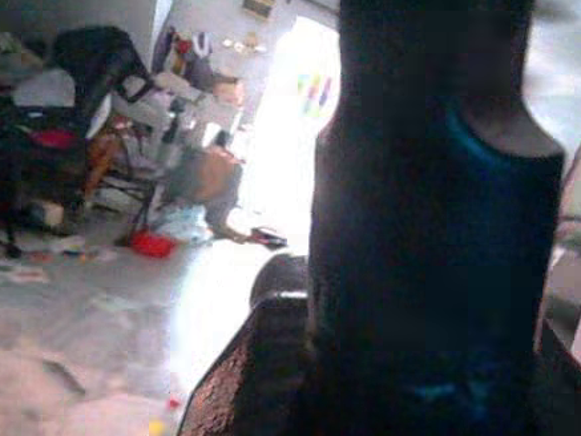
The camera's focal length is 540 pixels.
Give me the range from the camera to the spot at pixel 206,388.
(A) 67 mm
(B) 34 mm
(C) 17 mm
(D) 9 mm
(A)
Camera-to-spot at pixel 269,338 range?
(A) 66 mm
(B) 123 mm
(A)
distance from camera to the spot at pixel 255,319?
(A) 70 mm
(B) 41 mm
(A)
Find the distance between the spot at pixel 295,311 and the camera.
(A) 651 mm
(B) 69 mm
(C) 308 mm
(D) 145 mm
(B)
What depth would a depth sensor at the camera report for the spot at pixel 295,392?
(A) 16 mm
(B) 61 mm
(C) 31 mm
(D) 8 mm
(B)
Could you tell me how far apart the spot at pixel 286,328 and the spot at pixel 295,311 really are, in mm?
3 mm.
